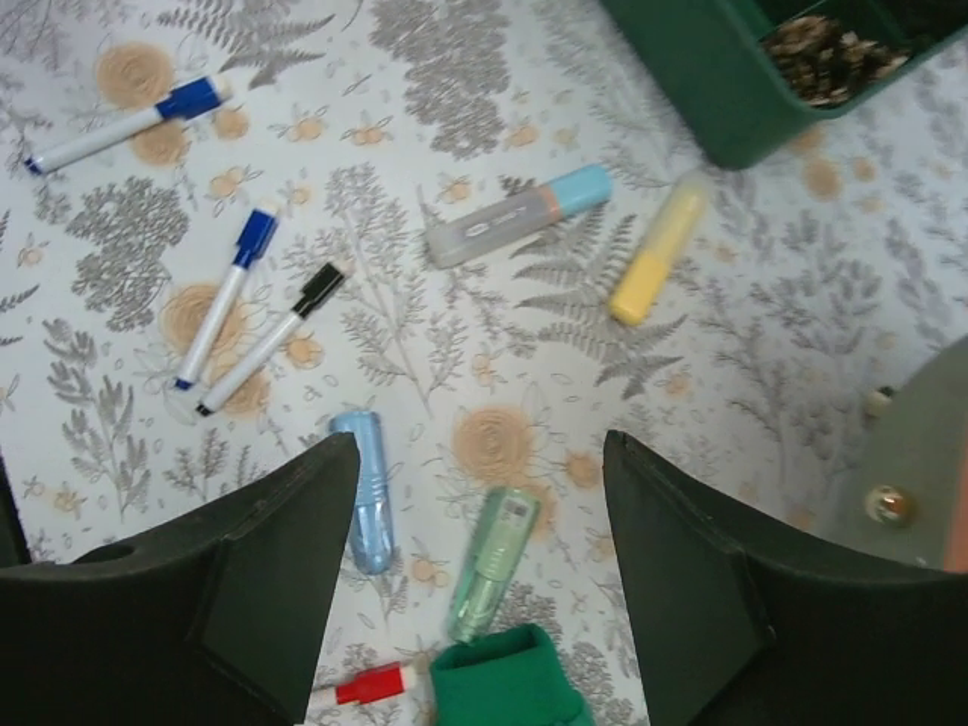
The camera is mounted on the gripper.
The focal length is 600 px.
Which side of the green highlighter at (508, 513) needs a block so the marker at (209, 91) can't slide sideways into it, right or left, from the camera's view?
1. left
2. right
1
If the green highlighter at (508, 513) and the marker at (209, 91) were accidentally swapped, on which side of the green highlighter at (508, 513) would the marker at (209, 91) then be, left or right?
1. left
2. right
2
